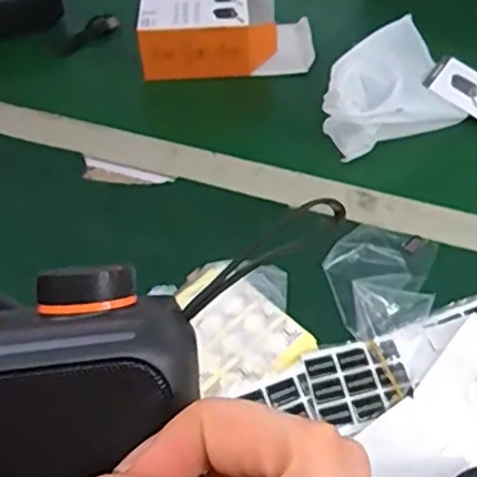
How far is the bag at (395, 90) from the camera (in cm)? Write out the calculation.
Edge pixels: (323, 129), (435, 65)
True size: about 12.6 cm
Size in the image = sqrt((435 - 323)^2 + (129 - 65)^2) = 129 px
Focal length: about 650 px
Depth = focal length * true size / size in the image = 650 * 12.6 / 129 = 63.5 cm
